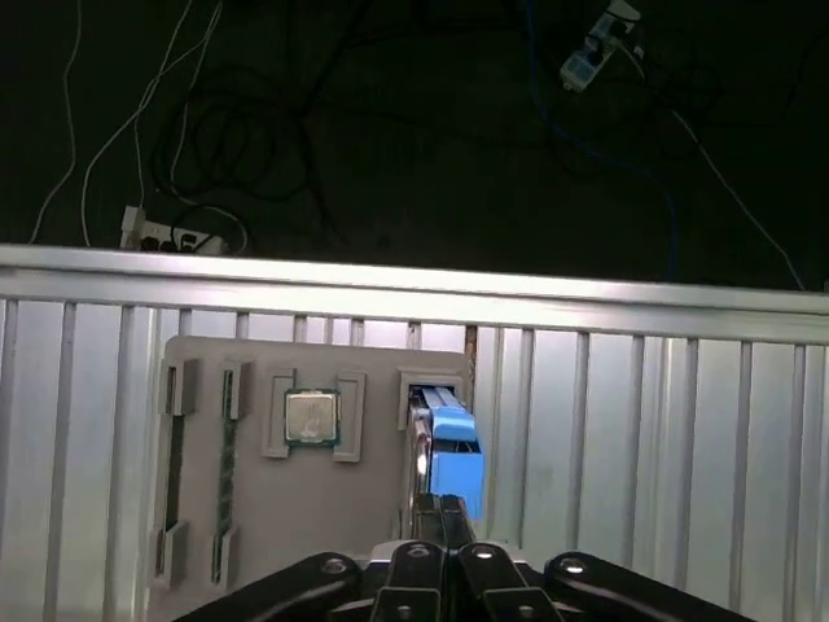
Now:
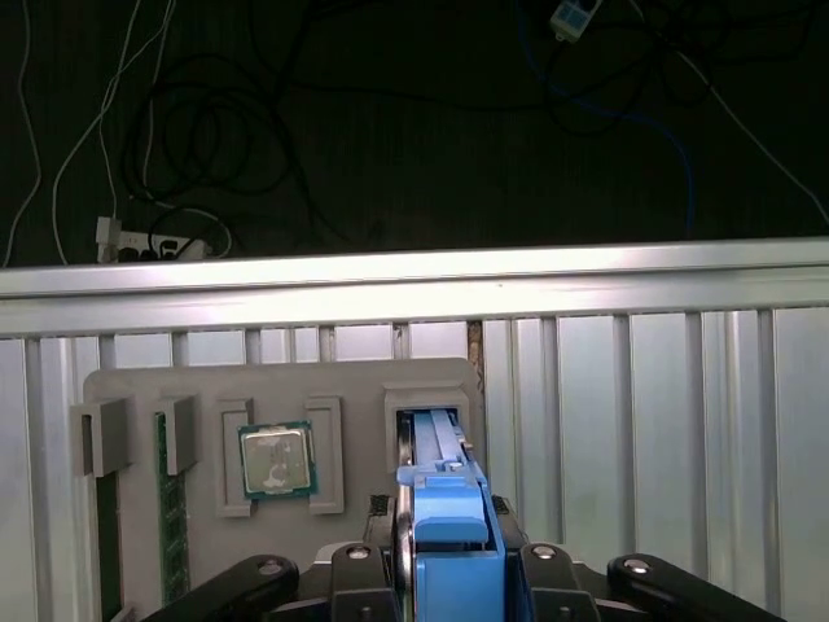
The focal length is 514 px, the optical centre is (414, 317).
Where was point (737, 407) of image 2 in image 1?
[666, 411]
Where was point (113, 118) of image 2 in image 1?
[148, 116]
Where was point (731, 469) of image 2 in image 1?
[658, 459]
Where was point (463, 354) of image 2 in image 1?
[461, 350]
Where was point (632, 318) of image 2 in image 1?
[592, 335]
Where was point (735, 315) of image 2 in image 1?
[670, 341]
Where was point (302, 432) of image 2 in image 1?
[333, 396]
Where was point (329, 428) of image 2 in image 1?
[355, 396]
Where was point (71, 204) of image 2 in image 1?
[101, 191]
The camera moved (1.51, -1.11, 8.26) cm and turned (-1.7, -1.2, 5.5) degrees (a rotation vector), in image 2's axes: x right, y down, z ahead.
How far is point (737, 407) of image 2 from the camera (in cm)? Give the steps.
Same point in image 1: (666, 411)
Lens distortion: small
With the camera's turn undone = (666, 411) rotated by (1.7, 1.2, -5.5) degrees = (686, 371)
Parallax in x = 686 − 737 = -51 px
Pixels from centre = 686 − 414 = 272 px
Depth = (focal length × move right − pixels from centre × move ahead) ÷ parallax = (514 × 1.51 − 272 × 8.26) ÷ (-51) = (776.14 − 2246.72) ÷ (-51) = -1470.58 ÷ (-51) = 28.8 cm
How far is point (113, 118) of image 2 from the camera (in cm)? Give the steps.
Same point in image 1: (148, 116)
Lens distortion: small
With the camera's turn undone = (148, 116) rotated by (1.7, 1.2, -5.5) degrees = (140, 127)
Parallax in x = 140 − 113 = 27 px
Pixels from centre = 140 − 414 = -274 px
Depth = (focal length × move right − pixels from centre × move ahead) ÷ parallax = (514 × 1.51 − (-274) × 8.26) ÷ 27 = (776.14 − (-2263.24)) ÷ 27 = 3039.38 ÷ 27 = 112.6 cm
